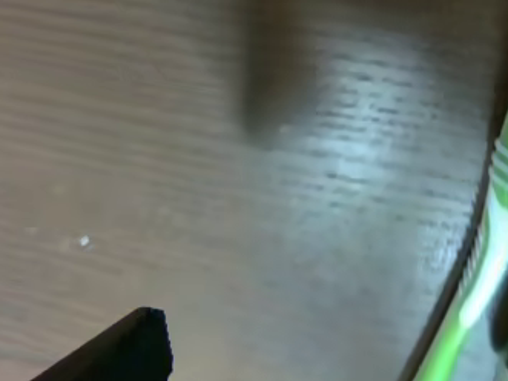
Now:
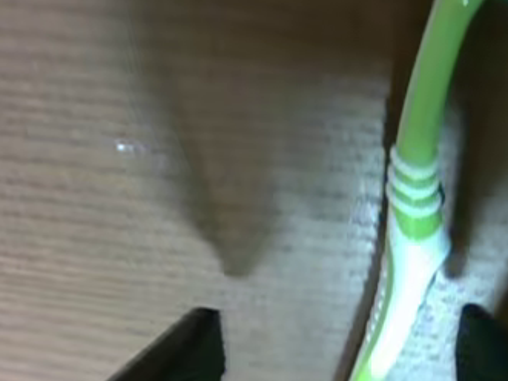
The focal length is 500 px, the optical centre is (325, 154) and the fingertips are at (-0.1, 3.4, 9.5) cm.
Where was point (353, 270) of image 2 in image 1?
[452, 239]
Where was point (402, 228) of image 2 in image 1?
[499, 200]
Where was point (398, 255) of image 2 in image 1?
[493, 223]
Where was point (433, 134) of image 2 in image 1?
out of view
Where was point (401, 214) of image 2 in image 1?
[499, 189]
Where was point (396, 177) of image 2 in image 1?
[499, 159]
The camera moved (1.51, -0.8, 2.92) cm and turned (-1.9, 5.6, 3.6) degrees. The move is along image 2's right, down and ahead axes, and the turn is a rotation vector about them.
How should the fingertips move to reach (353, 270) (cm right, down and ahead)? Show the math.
Same point in image 1: (452, 239)
Lens distortion: small
Corrected for the turn = (452, 239) rotated by (1.9, -5.6, -3.6) degrees = (405, 214)
Disparity in y = 214 - 270 = -56 px
Pixels from centre = 214 - 154 = 60 px
Depth = (focal length · move down - pixels from centre · move ahead) / disparity = (500 · (-0.8) - 60 · 2.92) / (-56) = (-400 - 175.2) / (-56) = -575.2 / (-56) = 10.3 cm
Right of the camera = (x - centre x) · depth / focal length = (353 - 325) · 10.3 / 500 = 0.6 cm
Down from the camera = (y - centre y) · depth / focal length = (270 - 154) · 10.3 / 500 = 2.4 cm
From the fingertips = (right, down, depth) - fingertips = (0.6, 2.4, 10.3) - (-0.1, 3.4, 9.5) = (0.7, -1.0, 0.8) cm
If I closed now, would that point be between the fingertips? maybe
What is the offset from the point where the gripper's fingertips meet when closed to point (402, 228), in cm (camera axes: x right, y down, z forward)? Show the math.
Same point in image 1: (499, 200)
Lens distortion: small
Corrected for the turn = (499, 200) rotated by (1.9, -5.6, -3.6) degrees = (447, 173)
Disparity in y = 173 - 228 = -55 px
Pixels from centre = 173 - 154 = 19 px
Depth = (focal length · move down - pixels from centre · move ahead) / disparity = (500 · (-0.8) - 19 · 2.92) / (-55) = (-400 - 55.48) / (-55) = -455.48 / (-55) = 8.3 cm
Right of the camera = (x - centre x) · depth / focal length = (402 - 325) · 8.3 / 500 = 1.3 cm
Down from the camera = (y - centre y) · depth / focal length = (228 - 154) · 8.3 / 500 = 1.2 cm
From the fingertips = (right, down, depth) - fingertips = (1.3, 1.2, 8.3) - (-0.1, 3.4, 9.5) = (1.4, -2.2, -1.2) cm
If I closed now, would that point be between the fingertips? no
